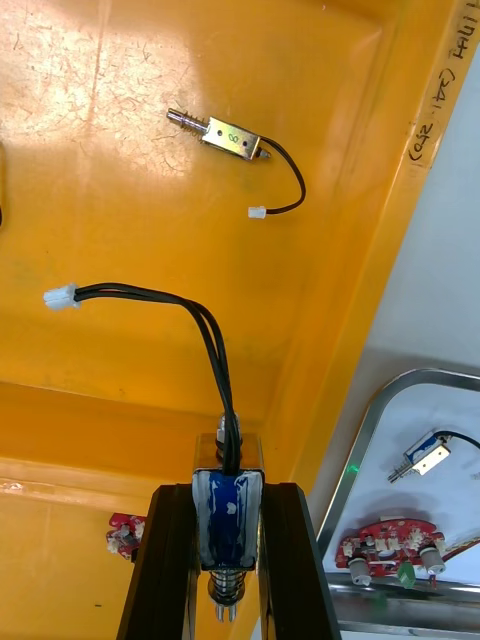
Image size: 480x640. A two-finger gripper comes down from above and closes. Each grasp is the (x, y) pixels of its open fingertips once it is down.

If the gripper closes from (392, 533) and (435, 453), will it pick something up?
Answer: No

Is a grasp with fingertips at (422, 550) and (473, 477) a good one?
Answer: No

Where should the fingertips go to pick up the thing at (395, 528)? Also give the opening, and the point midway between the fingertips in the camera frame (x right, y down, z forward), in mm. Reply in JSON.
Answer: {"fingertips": [[391, 583], [445, 517]], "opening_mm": 85, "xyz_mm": [167, 216, 347]}

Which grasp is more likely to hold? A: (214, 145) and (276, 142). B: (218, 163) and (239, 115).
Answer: B

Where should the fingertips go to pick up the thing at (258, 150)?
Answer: [[227, 172], [237, 109]]

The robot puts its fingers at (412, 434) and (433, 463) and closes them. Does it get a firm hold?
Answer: Yes

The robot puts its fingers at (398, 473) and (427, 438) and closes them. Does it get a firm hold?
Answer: No

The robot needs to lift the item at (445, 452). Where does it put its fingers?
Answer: [[380, 458], [470, 441]]

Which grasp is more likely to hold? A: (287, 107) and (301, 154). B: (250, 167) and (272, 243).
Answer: B

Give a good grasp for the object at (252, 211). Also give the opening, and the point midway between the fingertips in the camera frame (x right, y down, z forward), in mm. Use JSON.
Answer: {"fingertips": [[265, 178], [282, 227]], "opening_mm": 30, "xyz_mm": [26, -62, 230]}

